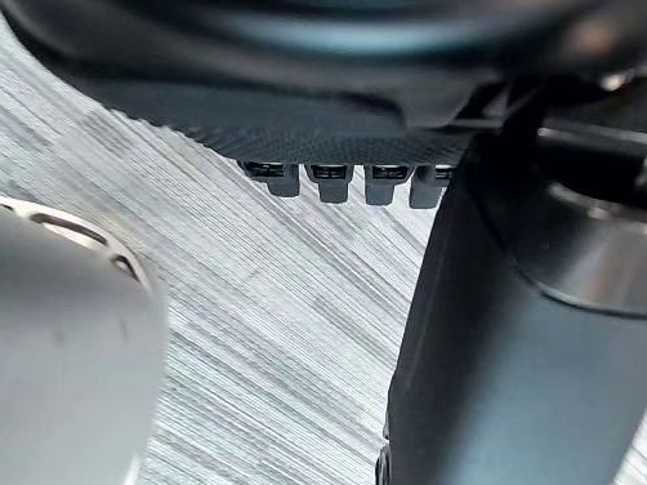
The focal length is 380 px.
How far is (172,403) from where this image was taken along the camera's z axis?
0.547m

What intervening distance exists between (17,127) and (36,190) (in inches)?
2.96

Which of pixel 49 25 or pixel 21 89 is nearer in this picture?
pixel 49 25

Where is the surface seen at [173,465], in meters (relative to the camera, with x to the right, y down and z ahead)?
(-0.202, 0.303, 0.547)

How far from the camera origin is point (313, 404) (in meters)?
0.595

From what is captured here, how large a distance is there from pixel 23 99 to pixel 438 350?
0.599 m

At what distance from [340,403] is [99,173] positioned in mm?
463

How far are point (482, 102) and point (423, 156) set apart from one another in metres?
0.024

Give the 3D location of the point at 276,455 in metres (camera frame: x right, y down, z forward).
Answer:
(-0.069, 0.319, 0.582)

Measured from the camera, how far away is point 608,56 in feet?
0.140

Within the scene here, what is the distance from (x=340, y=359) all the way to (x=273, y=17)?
0.597m

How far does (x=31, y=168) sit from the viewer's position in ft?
1.645

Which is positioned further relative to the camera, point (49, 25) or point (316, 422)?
point (316, 422)

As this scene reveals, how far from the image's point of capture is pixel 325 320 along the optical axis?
0.597m

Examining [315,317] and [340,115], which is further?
[315,317]

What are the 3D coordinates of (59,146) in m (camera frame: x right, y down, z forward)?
(-0.314, -0.115, 0.506)

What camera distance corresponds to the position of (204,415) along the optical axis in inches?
21.97

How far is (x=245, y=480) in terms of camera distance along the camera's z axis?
0.571m

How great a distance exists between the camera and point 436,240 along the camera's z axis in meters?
0.069

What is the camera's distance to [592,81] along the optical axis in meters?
0.045
